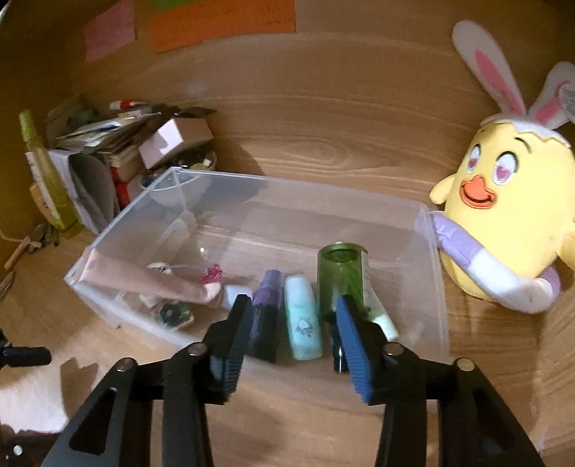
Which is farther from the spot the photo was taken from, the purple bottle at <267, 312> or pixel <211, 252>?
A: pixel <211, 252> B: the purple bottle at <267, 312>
A
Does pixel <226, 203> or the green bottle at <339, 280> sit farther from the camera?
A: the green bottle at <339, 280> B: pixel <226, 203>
B
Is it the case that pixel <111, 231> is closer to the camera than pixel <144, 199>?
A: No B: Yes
B
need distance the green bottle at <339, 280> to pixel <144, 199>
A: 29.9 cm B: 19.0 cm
B
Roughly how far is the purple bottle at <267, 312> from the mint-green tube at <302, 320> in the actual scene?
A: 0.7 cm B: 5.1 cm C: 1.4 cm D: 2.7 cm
D
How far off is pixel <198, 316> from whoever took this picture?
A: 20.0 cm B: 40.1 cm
A
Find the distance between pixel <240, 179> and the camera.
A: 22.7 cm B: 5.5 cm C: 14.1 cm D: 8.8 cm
A
